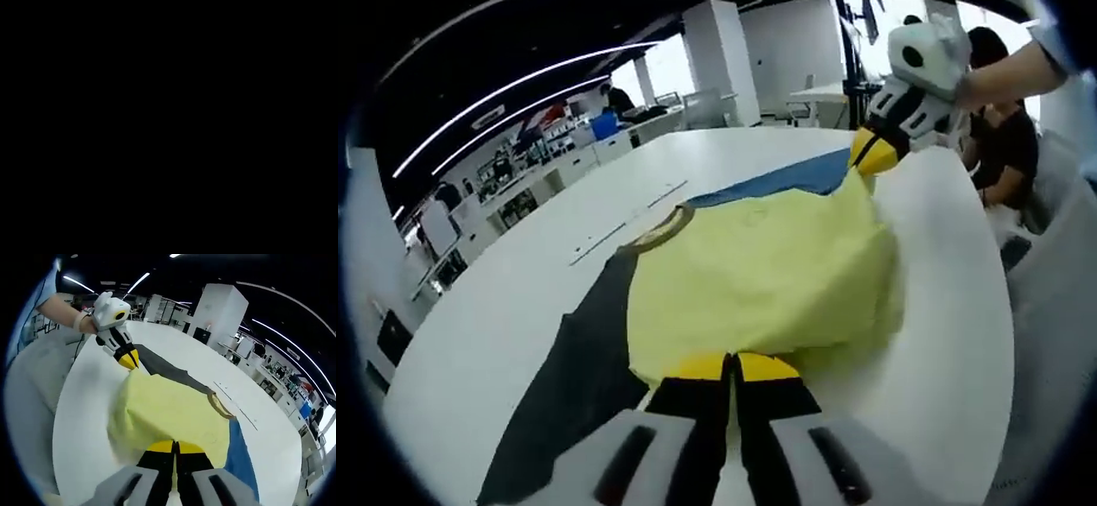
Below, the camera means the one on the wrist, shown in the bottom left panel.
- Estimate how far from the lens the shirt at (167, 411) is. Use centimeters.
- That's 24.2 cm.
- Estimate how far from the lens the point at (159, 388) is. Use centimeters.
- That's 29.5 cm.
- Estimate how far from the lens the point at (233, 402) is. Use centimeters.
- That's 39.1 cm.
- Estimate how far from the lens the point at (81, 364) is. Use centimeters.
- That's 28.5 cm.
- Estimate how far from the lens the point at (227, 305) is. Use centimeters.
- That's 193.3 cm.
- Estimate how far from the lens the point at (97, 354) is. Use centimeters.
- That's 36.0 cm.
